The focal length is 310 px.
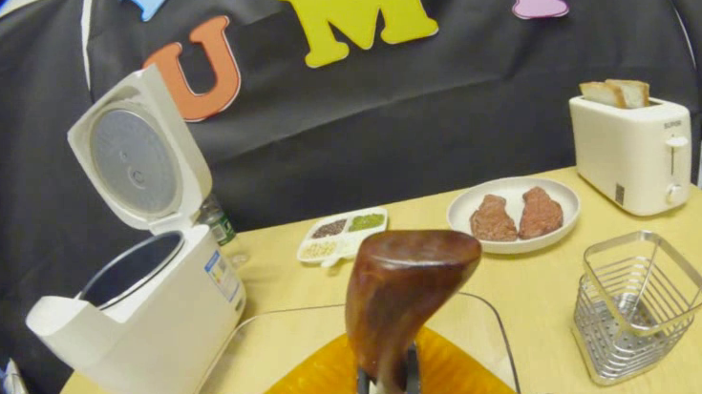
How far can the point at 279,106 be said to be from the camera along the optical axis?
746mm

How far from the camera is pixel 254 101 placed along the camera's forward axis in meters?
0.735

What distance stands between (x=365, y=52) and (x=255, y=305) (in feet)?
2.245

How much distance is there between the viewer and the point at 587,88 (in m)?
0.368

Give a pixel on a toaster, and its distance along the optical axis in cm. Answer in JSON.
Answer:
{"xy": [633, 139], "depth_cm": 25.9}

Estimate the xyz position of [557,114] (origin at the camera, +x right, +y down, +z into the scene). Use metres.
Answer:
(0.536, -0.257, 0.649)

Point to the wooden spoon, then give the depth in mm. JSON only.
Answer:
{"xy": [401, 292], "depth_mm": 78}

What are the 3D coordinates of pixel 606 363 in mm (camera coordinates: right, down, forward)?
(196, 149, 139)

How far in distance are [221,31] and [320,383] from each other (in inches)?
34.43

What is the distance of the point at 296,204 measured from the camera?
33.42 inches

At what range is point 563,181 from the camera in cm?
49.8

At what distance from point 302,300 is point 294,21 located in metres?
0.726

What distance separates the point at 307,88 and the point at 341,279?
0.546 metres

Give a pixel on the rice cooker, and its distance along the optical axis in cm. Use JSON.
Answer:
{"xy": [148, 325], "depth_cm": 22.4}

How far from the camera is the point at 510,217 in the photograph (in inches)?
17.05

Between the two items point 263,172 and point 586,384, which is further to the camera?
point 263,172

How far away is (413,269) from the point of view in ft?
0.246

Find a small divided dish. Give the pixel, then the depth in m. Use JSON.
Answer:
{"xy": [342, 235], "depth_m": 0.571}

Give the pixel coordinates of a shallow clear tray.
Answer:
(263, 344)

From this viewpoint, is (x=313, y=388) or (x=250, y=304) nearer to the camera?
(x=313, y=388)

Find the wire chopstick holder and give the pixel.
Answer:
[635, 306]

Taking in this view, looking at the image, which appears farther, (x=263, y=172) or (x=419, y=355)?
(x=263, y=172)

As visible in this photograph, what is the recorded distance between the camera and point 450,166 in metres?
0.800
